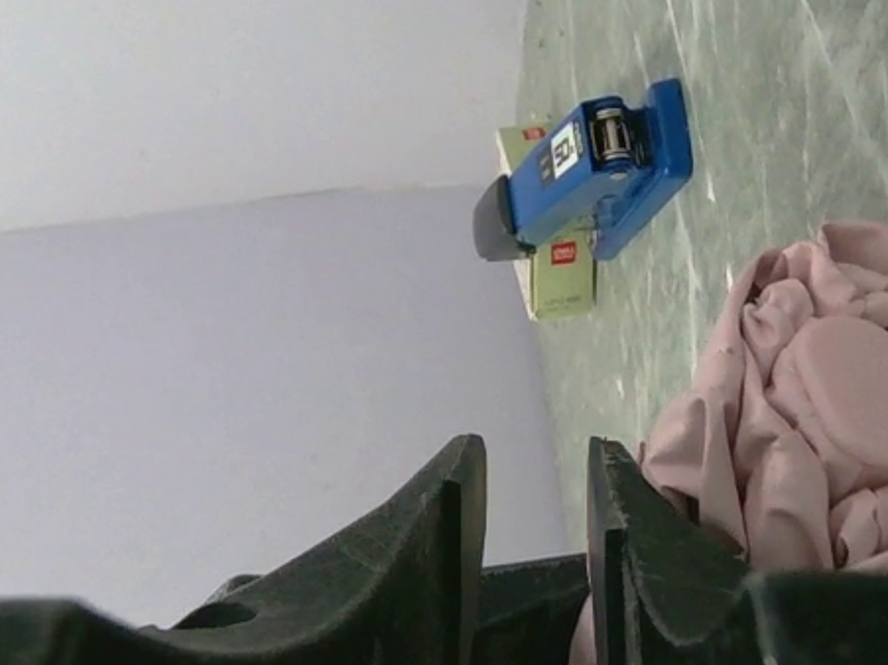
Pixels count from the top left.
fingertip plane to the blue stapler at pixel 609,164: 13.6 cm
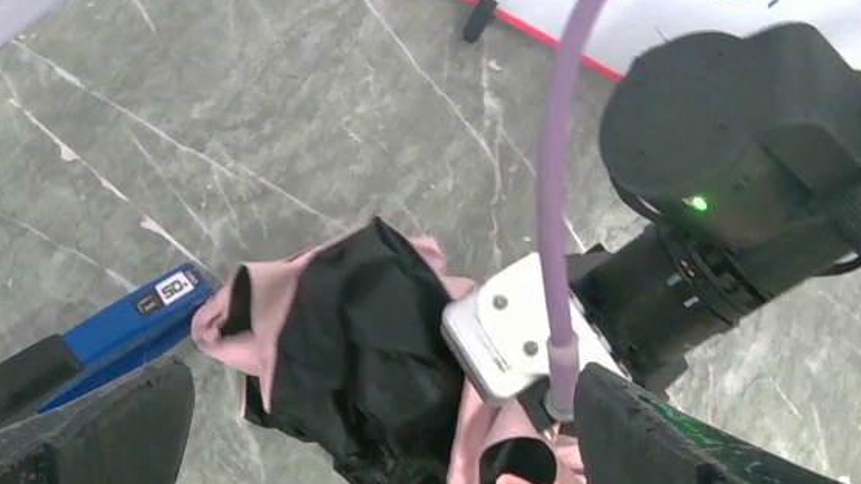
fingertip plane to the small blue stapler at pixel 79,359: 11.4 cm
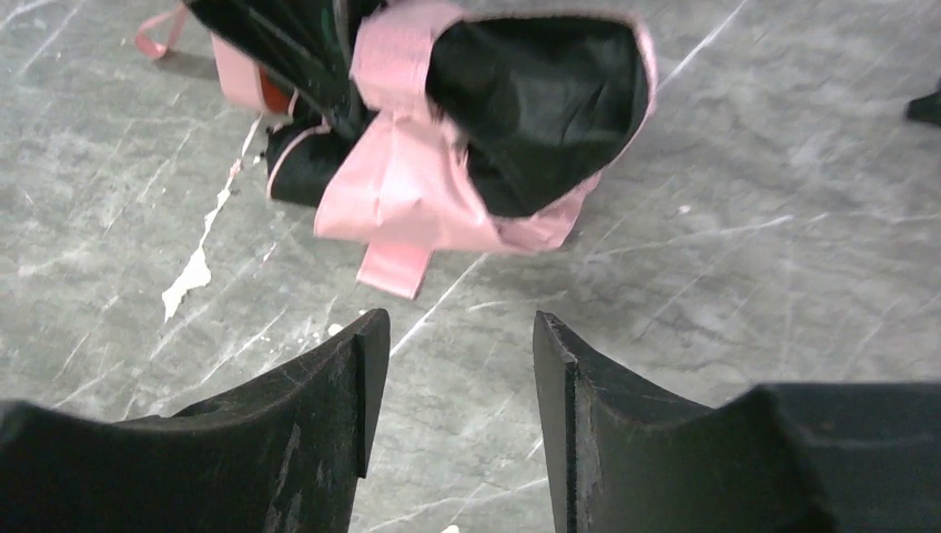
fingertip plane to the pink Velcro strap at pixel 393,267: 6.5 cm
